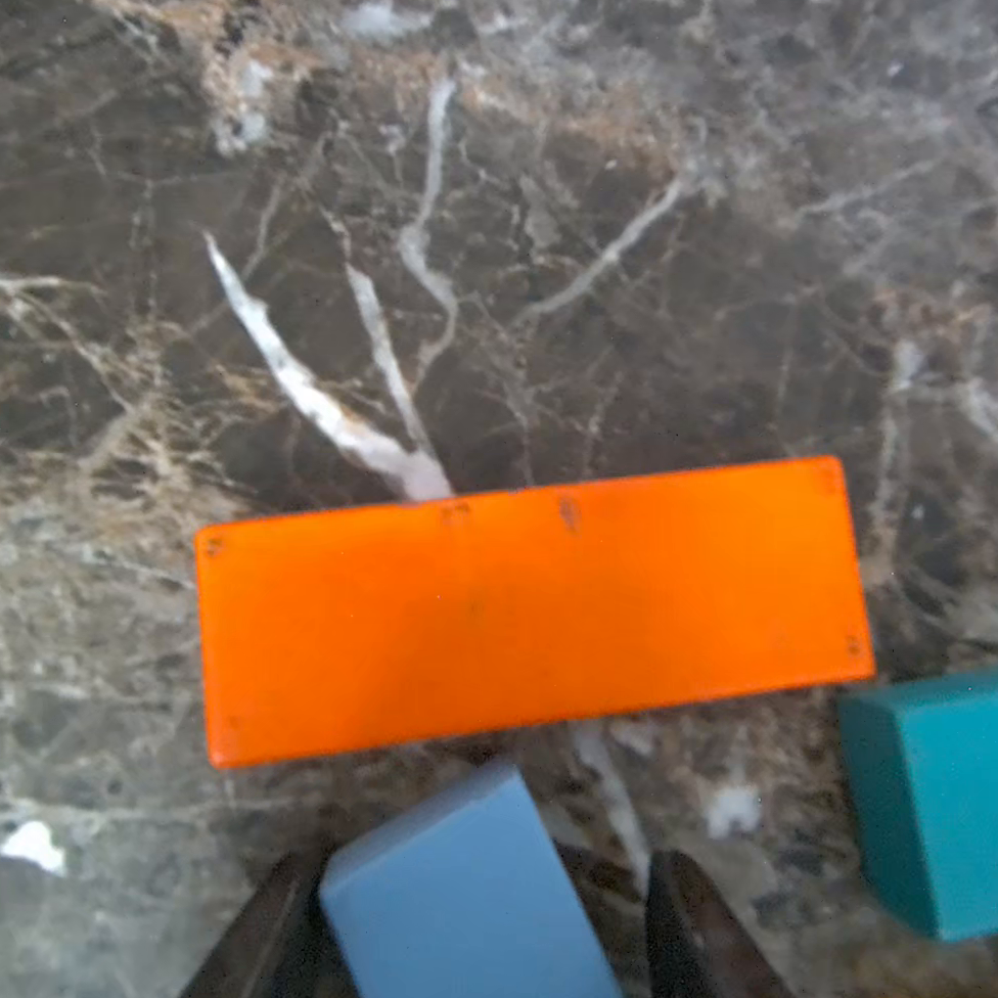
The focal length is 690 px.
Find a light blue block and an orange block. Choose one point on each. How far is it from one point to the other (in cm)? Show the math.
Light blue block: at (487, 986), depth ≈ 8.0 cm
Orange block: at (596, 598), depth ≈ 9.2 cm
Offset across the image ≈ 4.3 cm
Depth offset = 9.2 - 8.0 = 1.2 cm
Total distance = √(offset across the image² + depth offset²) = √(4.3² + 1.2²) = 4.5 cm
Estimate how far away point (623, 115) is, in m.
0.12
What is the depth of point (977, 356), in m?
0.12
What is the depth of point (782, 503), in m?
0.10
